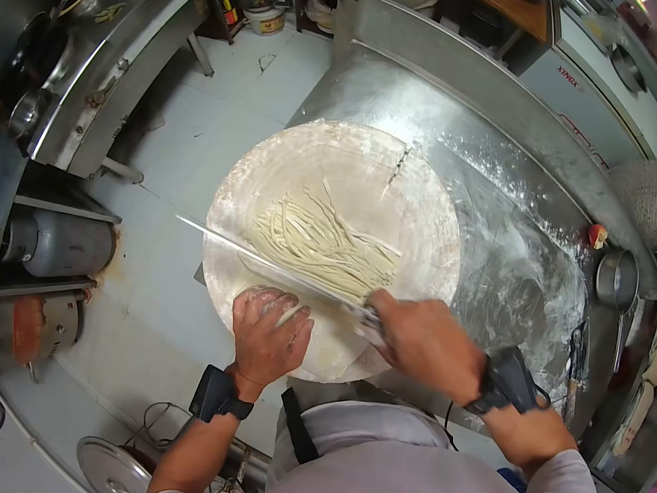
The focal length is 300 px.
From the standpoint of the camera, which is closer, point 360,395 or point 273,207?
point 273,207

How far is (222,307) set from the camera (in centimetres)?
39.5

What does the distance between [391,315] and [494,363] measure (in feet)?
0.362

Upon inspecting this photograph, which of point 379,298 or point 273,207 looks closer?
point 379,298

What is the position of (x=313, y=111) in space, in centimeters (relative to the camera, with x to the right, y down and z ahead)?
(-2.4, -25.6, 51.9)

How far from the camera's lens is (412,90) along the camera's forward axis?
0.539 meters

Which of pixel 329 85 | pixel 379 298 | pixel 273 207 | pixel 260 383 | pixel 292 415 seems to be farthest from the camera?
pixel 329 85

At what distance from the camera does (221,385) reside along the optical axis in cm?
30.8

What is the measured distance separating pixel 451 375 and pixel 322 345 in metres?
0.182

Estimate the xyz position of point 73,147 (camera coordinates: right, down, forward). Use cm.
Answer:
(-85.2, -35.3, 67.5)

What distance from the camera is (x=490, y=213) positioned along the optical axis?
530 mm

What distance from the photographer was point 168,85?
1.300m

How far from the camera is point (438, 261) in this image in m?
0.413

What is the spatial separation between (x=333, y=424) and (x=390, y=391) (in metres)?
0.163

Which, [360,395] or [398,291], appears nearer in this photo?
[398,291]

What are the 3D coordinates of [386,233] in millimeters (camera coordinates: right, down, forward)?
(82, -18, 413)

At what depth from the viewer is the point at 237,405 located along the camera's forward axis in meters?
0.322

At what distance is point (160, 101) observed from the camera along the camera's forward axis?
1294mm

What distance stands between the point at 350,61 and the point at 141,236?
4.159 ft

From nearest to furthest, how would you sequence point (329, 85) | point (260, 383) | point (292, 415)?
point (260, 383)
point (292, 415)
point (329, 85)

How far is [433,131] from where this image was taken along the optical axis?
535 mm

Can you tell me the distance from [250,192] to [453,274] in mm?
320

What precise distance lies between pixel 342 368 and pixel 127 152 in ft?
5.096
